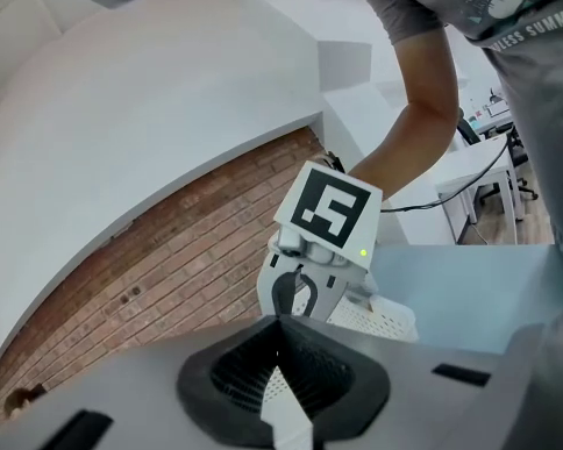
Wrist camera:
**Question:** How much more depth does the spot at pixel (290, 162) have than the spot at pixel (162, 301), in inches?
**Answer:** 8.7

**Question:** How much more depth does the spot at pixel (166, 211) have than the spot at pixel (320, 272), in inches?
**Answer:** 18.1

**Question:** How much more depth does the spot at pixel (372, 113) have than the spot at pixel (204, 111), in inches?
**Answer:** 6.7

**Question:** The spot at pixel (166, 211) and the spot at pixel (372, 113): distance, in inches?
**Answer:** 41.5

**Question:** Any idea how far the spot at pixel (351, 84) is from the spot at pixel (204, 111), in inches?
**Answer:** 28.3

